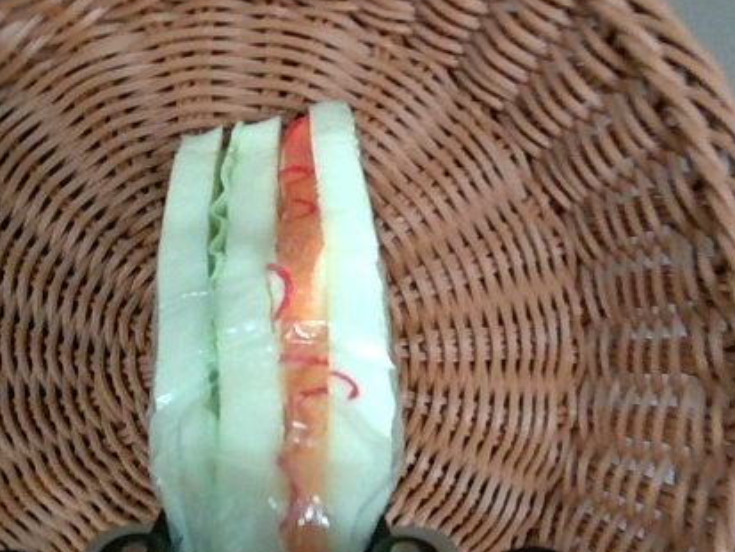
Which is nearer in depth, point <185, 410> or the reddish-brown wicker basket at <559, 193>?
Point <185, 410>
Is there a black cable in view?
No
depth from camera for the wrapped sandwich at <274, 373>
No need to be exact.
14 centimetres
